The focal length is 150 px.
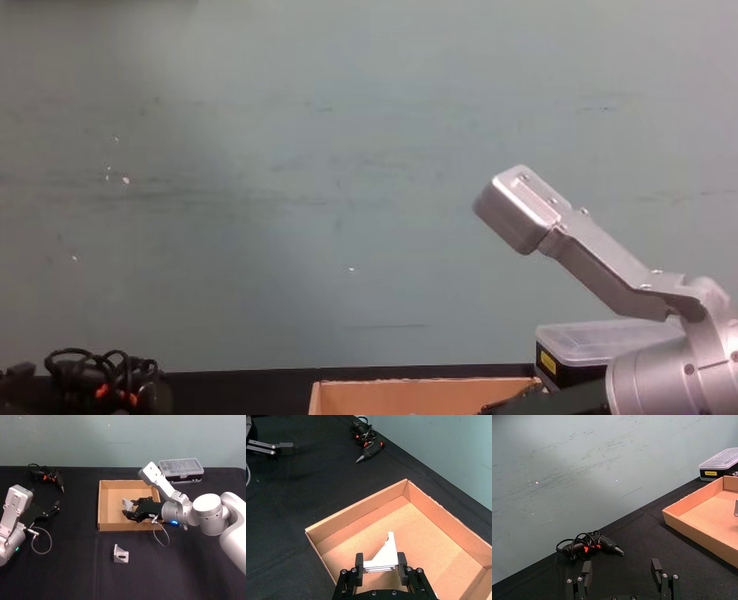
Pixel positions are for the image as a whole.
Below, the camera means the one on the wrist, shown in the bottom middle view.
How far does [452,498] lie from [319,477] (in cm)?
29.2

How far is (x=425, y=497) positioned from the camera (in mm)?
272

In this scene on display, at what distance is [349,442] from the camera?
430 millimetres

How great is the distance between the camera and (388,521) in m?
0.272

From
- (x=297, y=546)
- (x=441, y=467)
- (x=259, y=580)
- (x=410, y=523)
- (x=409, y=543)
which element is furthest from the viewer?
(x=441, y=467)

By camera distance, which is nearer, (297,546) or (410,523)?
(297,546)

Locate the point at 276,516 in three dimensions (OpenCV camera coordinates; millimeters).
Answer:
(-156, 14, 255)

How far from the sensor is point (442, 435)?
0.595m

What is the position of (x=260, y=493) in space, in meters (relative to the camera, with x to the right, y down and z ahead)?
(-0.203, -0.027, 0.282)

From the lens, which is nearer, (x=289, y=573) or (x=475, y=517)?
(x=289, y=573)

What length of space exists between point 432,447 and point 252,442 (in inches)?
25.47

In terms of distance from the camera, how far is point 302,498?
285 millimetres

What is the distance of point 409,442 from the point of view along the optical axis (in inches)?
29.17

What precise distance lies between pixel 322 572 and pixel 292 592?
0.041 metres

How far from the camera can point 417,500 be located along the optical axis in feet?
0.950

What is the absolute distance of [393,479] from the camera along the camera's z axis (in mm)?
347

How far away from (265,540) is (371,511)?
174mm

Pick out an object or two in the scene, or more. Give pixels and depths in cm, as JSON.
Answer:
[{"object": "box floor", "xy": [427, 542], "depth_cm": 25.4}, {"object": "angle iron", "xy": [383, 559], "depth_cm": 15.0}]
